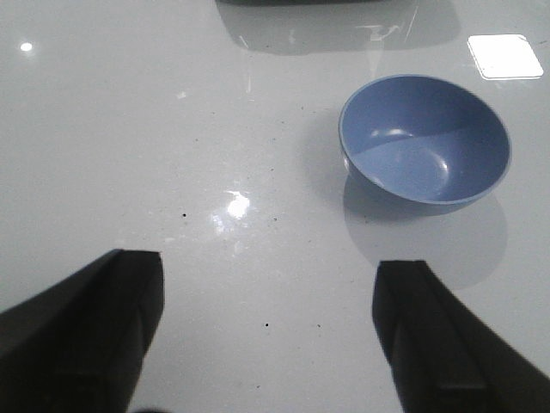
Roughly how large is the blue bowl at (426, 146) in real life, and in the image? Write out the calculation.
True size ≈ 13.0 cm
Opposite edges: (339, 120), (507, 169)
Apparent size = √((507 - 339)² + (169 - 120)²) = 175 px
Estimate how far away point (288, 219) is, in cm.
35.8
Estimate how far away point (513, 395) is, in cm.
6.9
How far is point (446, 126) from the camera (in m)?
0.385
